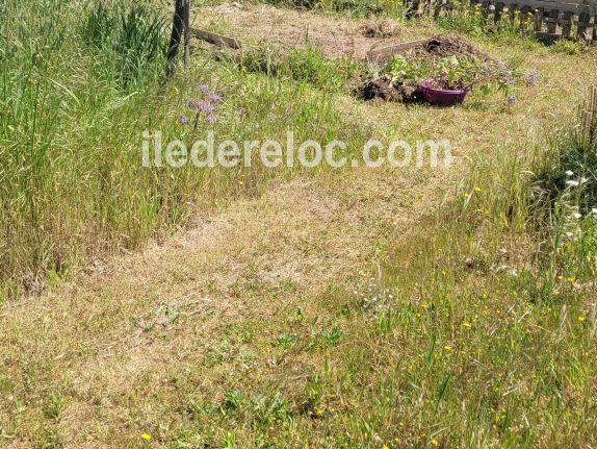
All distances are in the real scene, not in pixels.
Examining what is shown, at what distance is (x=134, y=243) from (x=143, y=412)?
4.70 ft

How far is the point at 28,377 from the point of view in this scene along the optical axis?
10.8ft

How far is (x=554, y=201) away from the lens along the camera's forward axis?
4.35 metres

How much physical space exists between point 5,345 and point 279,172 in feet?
7.42

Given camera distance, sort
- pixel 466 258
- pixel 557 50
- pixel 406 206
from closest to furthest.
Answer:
pixel 466 258 < pixel 406 206 < pixel 557 50

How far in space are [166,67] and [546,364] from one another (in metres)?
3.22

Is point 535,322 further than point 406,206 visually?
No

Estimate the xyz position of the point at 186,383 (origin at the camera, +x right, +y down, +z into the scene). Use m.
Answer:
(-0.44, 0.63, 3.30)

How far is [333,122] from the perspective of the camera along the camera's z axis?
227 inches

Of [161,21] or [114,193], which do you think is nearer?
[114,193]

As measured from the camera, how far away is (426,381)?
3.08 meters

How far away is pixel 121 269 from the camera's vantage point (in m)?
4.21

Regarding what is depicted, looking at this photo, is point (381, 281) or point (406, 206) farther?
point (406, 206)

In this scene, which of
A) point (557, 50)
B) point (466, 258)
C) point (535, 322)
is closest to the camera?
point (535, 322)

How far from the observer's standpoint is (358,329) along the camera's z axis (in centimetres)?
352

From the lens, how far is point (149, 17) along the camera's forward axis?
18.1ft

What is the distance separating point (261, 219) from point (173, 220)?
1.67 ft

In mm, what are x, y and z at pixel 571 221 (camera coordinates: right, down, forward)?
(1350, -19, 4049)

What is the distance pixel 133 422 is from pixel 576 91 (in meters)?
4.77

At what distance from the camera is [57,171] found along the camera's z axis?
4.03m

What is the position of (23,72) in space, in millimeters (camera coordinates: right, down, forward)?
(-1417, -782, 4143)

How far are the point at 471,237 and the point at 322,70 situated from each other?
9.96ft

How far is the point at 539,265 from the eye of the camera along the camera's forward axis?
3980 millimetres
